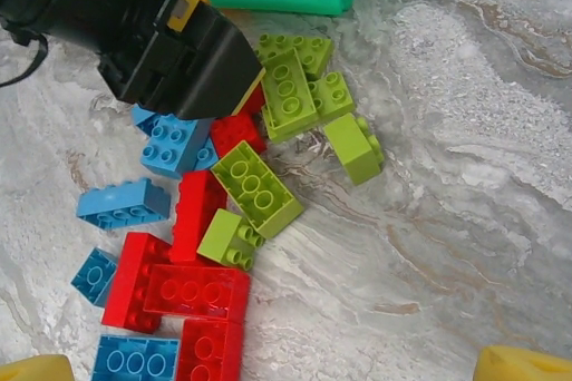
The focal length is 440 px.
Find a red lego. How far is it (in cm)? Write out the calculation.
Position in the image: (145, 251)
Edges: (129, 329), (149, 234)
Apparent span = √((149 - 129)² + (329 - 234)²) = 97 px
Real span ≈ 6.2 cm
Depth = focal length · real span / apparent span = 440 · 6.2 / 97 = 28.1 cm
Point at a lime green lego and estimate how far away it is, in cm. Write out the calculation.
Position in the image: (263, 199)
Edges: (225, 155), (286, 226)
Apparent span = √((286 - 225)² + (226 - 155)²) = 94 px
Real span ≈ 6.5 cm
Depth = focal length · real span / apparent span = 440 · 6.5 / 94 = 30.4 cm
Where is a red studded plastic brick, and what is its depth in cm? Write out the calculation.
Position in the image: (212, 344)
Edges: (178, 359), (239, 368)
Apparent span = √((239 - 178)² + (368 - 359)²) = 62 px
Real span ≈ 3.6 cm
Depth = focal length · real span / apparent span = 440 · 3.6 / 62 = 25.5 cm
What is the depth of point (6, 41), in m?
0.55
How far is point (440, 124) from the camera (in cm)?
27.5
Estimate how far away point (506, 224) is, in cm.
23.7
